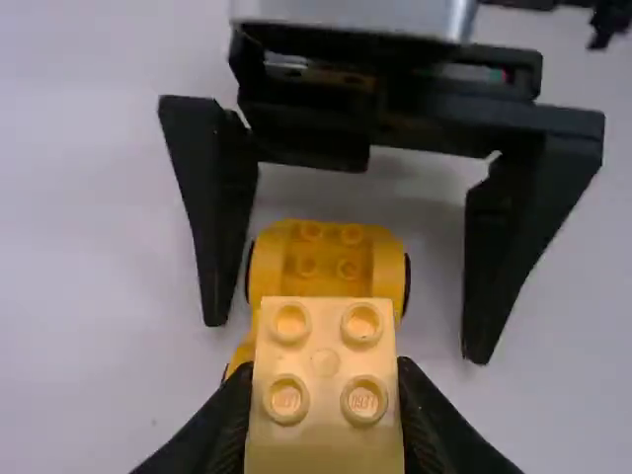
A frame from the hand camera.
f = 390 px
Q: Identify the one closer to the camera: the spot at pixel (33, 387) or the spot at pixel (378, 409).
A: The spot at pixel (378, 409).
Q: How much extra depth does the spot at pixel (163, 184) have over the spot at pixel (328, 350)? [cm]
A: About 11 centimeters.
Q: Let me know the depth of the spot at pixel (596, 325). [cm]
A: About 16 centimeters.
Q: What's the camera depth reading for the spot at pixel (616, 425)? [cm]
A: About 14 centimeters.
